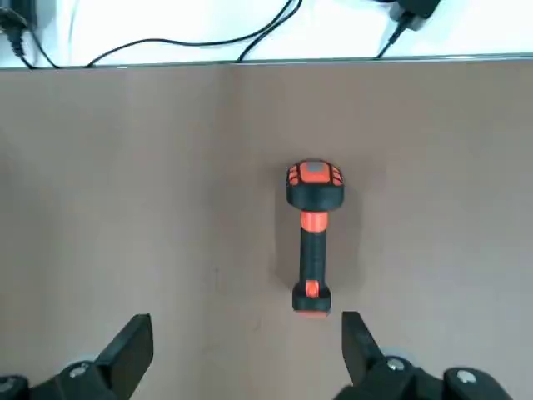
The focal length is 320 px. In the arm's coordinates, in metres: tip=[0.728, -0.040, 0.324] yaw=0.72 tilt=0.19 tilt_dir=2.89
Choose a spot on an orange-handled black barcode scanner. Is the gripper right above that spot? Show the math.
Orange-handled black barcode scanner: pixel (315, 182)
Where the gripper would land: (286, 249)
Error right in the image ≈ 0.038 m
Error up in the image ≈ 0.085 m
Image right, in the arm's axes = (cos(yaw), sin(yaw)) = (cos(0.72), sin(0.72)) = (0.752, 0.659)
Image up, in the arm's axes = (-sin(yaw), cos(yaw)) = (-0.659, 0.752)
Move = error right × image right + error up × image up = 0.038 × (0.752, 0.659) + 0.085 × (-0.659, 0.752) = (-0.027, 0.089) m
Goal = tip + move = (0.728, -0.040) + (-0.027, 0.089) = (0.701, 0.049) m
Length of the move = √((-0.027)² + 0.089²) = 0.093 m
Lined up (within 0.02 m)? 0.093 ≥ 0.02, so no
